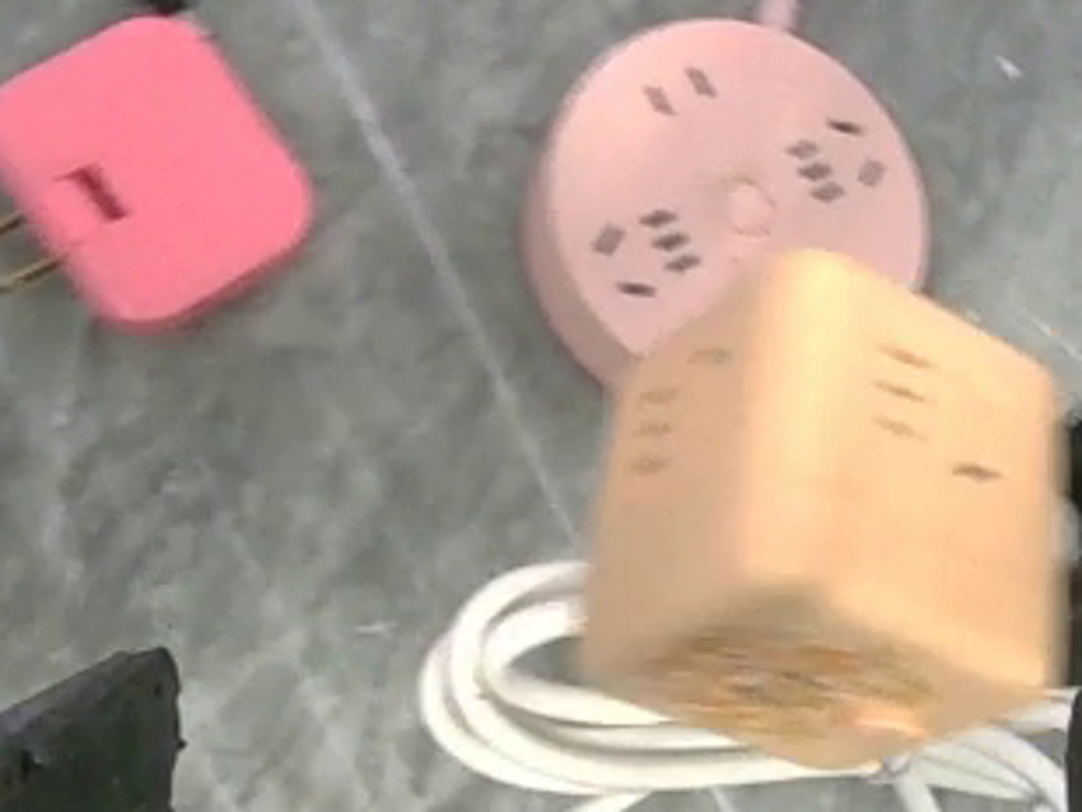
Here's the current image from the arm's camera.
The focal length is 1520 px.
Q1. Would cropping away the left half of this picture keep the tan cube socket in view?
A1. yes

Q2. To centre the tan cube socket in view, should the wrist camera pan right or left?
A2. right

